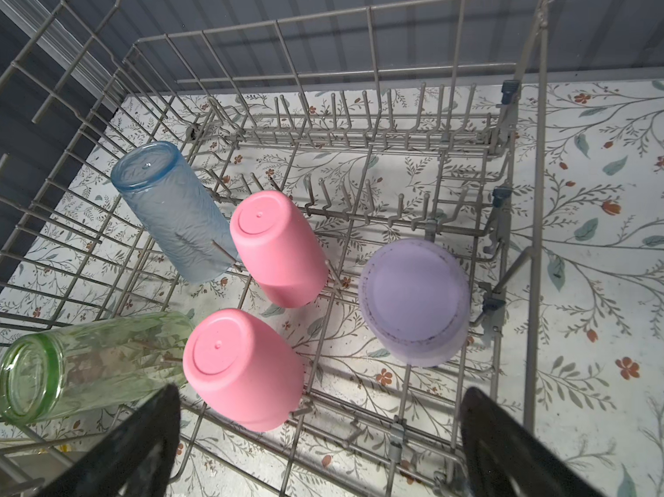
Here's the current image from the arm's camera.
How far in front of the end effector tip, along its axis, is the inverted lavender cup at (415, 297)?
6.8 cm
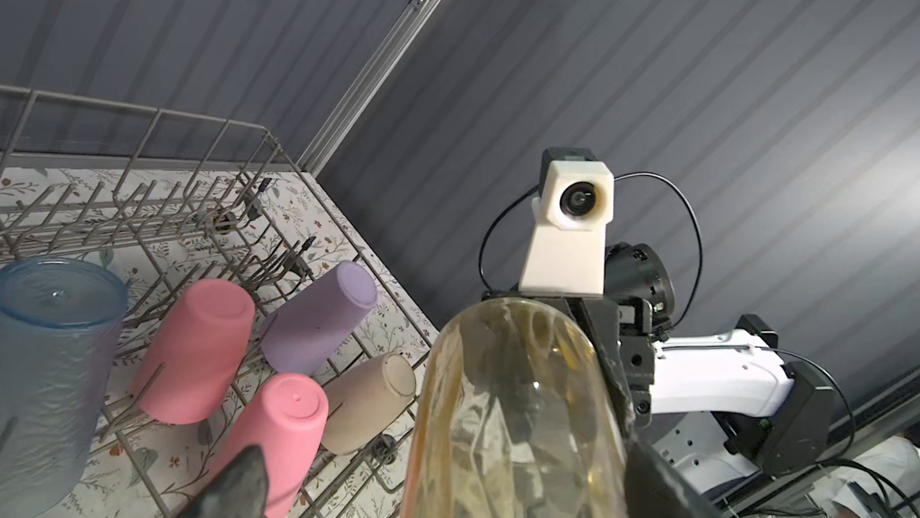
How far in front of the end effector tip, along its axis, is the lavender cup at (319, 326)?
31.6 cm
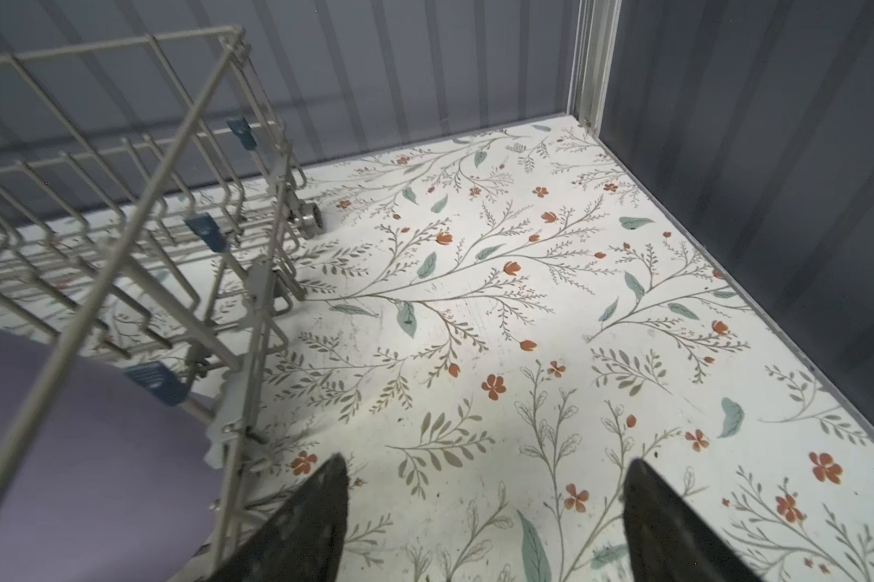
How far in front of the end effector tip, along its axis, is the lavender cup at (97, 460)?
2.1 cm
